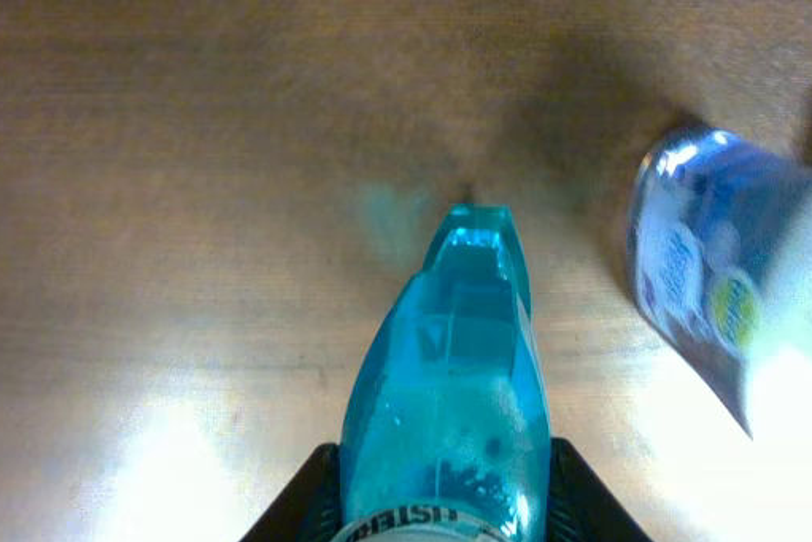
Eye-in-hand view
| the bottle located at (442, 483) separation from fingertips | 20 mm. |
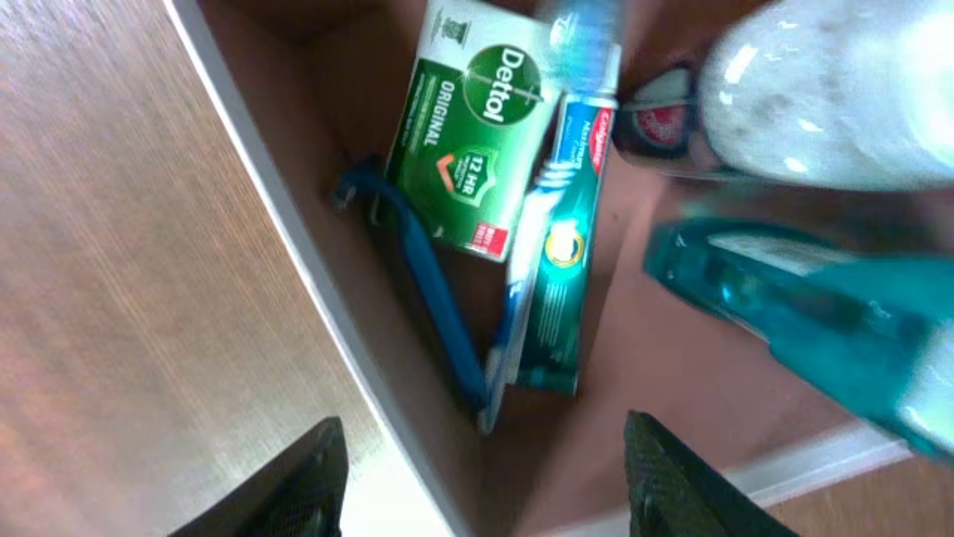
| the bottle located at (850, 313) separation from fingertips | 82 mm. |
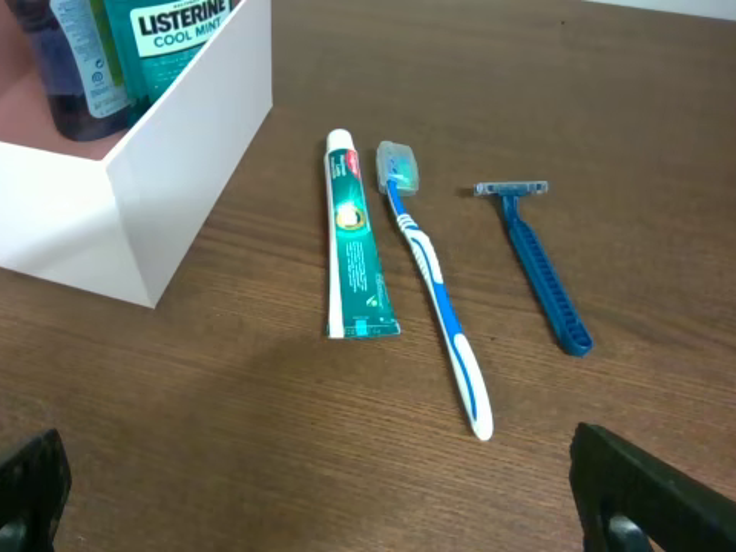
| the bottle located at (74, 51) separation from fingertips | 276 mm. |
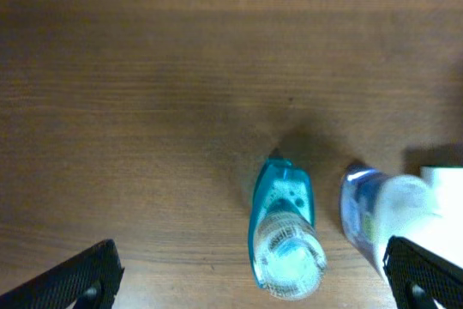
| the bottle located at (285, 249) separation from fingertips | 78 mm. |
